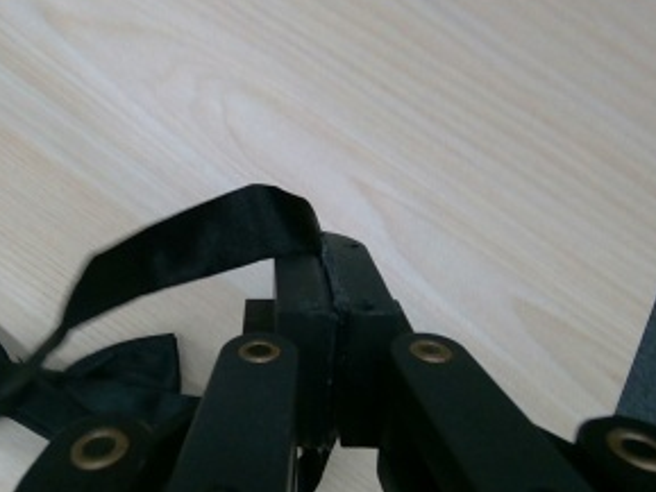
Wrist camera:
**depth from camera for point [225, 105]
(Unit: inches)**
8.4 inches

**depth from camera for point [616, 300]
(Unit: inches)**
9.4 inches

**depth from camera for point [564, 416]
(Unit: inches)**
8.5 inches

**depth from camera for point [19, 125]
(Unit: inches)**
7.4 inches

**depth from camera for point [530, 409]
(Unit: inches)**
8.4 inches

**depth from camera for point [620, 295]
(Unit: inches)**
9.4 inches

